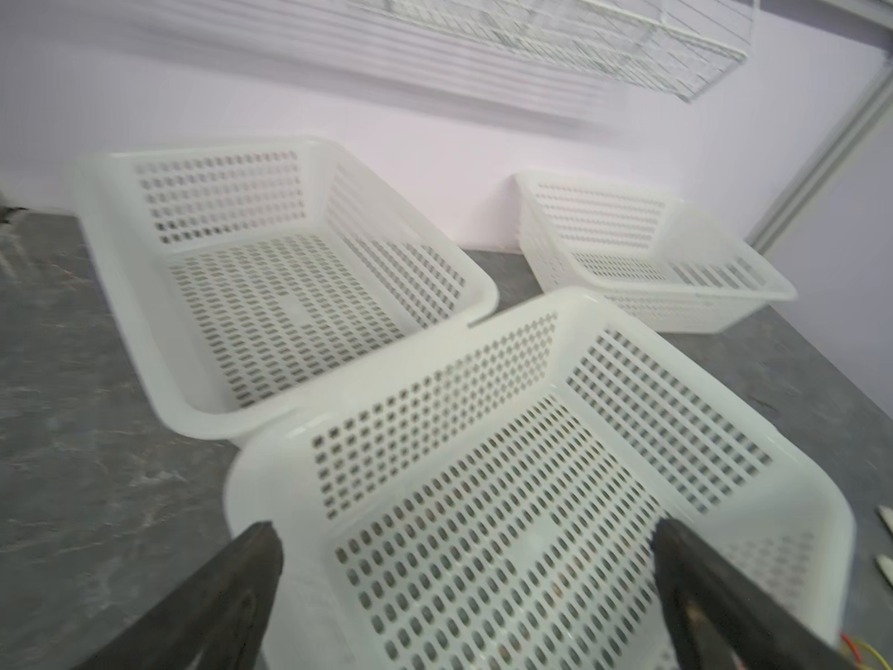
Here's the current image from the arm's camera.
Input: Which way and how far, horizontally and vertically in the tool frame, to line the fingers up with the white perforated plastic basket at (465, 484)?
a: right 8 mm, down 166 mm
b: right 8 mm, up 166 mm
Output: a
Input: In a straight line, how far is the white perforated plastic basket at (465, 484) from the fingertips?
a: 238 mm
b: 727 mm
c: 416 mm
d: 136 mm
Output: a
